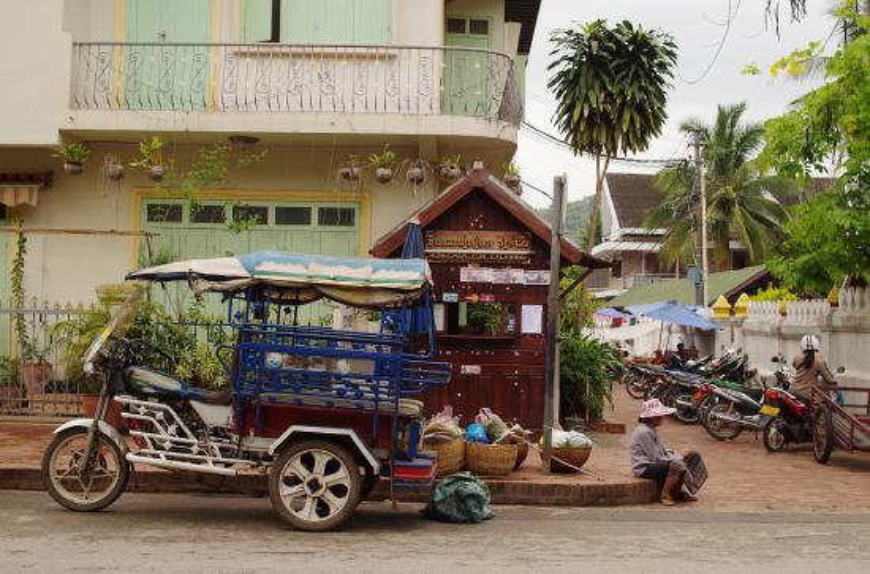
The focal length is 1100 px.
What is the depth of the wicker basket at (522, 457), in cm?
1108.6
